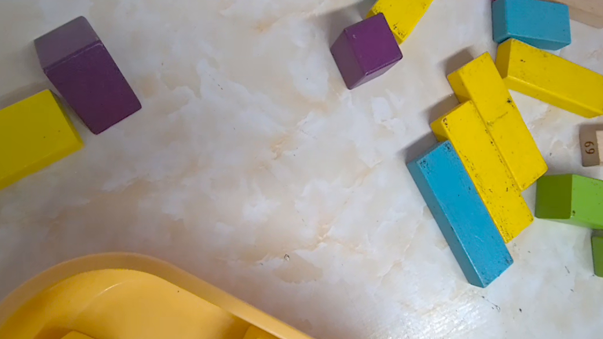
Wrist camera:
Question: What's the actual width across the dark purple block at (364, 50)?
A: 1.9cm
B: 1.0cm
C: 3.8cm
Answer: C

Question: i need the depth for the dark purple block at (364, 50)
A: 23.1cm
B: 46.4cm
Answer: A

